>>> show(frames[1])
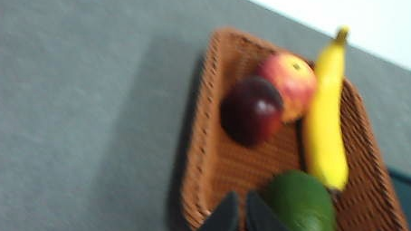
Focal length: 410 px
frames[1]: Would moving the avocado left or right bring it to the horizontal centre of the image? Left.
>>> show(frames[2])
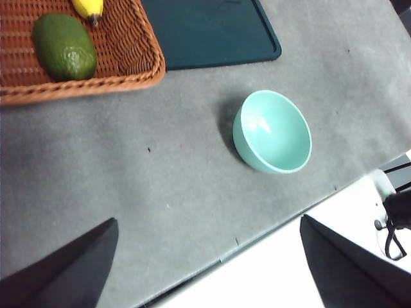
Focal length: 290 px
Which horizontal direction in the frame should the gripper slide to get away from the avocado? Right.
